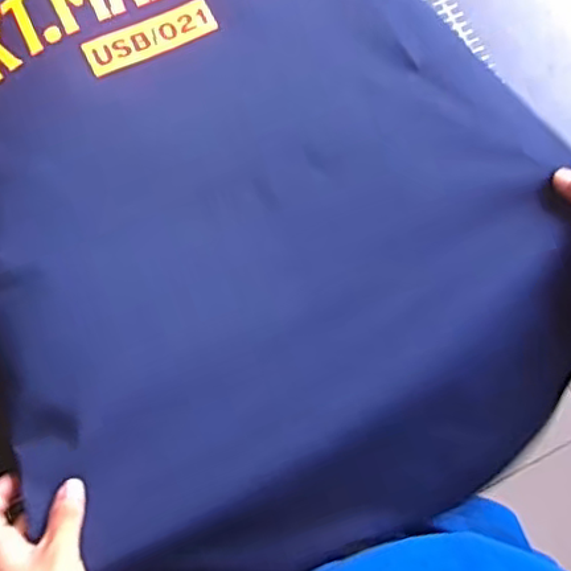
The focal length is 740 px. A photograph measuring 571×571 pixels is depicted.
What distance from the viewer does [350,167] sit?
596mm

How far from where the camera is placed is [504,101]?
2.026ft

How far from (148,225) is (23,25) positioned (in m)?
0.24

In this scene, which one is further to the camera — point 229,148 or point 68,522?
point 229,148

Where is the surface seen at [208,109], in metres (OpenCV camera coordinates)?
(-0.066, -0.151, 0.625)

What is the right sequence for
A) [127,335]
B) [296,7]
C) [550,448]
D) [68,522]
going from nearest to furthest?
[68,522], [127,335], [296,7], [550,448]

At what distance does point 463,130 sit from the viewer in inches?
23.58

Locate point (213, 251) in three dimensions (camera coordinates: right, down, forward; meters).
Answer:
(-0.057, -0.027, 0.581)

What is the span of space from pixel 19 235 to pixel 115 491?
0.21 m

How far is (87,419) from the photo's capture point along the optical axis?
544 millimetres

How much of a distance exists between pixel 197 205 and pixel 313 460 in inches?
8.61

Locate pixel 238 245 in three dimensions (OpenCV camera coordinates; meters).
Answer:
(-0.038, -0.032, 0.583)

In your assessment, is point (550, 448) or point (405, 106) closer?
point (405, 106)

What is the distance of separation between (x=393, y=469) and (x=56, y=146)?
0.38 metres

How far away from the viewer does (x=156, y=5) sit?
666 mm

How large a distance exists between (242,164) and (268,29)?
0.14 m

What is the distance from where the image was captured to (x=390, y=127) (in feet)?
1.98

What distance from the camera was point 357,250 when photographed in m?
0.58

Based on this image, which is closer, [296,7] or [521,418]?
[521,418]

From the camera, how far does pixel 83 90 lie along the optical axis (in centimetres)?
63.1

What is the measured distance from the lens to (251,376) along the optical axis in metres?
0.58

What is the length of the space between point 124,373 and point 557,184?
361mm

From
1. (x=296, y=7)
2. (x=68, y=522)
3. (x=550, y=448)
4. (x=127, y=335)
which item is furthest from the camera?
(x=550, y=448)
